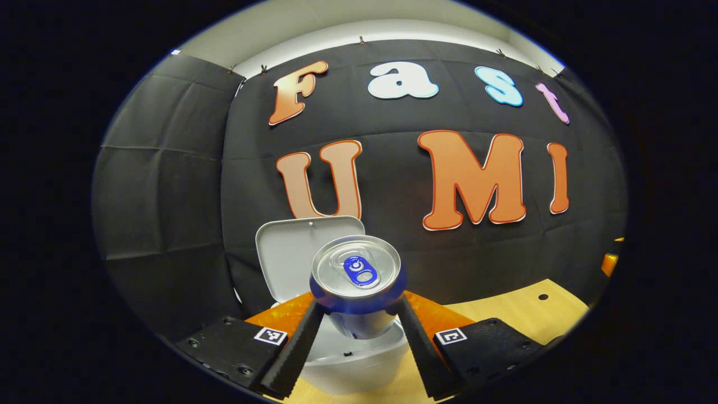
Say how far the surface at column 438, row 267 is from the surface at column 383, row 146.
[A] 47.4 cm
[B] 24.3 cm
A
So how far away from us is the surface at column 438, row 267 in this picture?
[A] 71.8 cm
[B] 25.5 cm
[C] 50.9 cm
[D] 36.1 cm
C
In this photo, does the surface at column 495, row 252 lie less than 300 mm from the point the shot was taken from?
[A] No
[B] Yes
A
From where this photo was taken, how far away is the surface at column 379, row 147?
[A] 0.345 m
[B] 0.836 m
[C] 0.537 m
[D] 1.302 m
C
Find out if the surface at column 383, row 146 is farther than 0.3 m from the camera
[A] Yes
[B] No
A
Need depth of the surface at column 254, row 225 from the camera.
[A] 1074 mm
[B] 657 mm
B
